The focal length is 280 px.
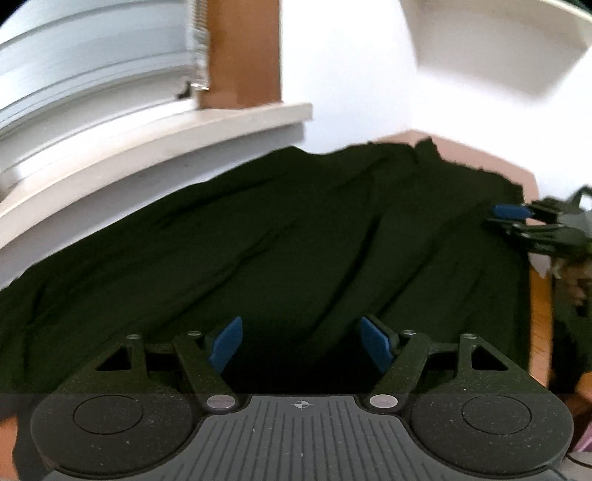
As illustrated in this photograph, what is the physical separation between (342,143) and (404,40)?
369mm

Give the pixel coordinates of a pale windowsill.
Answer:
[184, 136]

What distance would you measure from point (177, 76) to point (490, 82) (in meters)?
0.773

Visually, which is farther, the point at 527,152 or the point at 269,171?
the point at 527,152

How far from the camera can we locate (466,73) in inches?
22.33

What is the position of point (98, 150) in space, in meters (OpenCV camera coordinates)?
(-0.237, -0.117, 0.242)

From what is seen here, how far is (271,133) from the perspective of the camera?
0.375 metres

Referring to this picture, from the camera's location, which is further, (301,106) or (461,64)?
(461,64)

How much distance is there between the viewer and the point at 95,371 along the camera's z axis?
6.1 centimetres

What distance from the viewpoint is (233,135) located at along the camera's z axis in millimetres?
291

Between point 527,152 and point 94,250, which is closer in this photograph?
point 94,250

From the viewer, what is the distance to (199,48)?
10.96 inches

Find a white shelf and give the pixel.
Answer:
[493, 9]

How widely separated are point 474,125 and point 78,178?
2.935 ft

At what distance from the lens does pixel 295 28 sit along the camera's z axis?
1.043 ft

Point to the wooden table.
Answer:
(540, 307)

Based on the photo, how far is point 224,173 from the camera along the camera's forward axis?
33.8 centimetres

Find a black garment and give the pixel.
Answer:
(296,241)

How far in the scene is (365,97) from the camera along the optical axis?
0.505 metres

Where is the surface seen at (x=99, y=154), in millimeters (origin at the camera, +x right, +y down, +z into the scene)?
(-208, -99, 216)

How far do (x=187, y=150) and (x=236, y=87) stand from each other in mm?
123
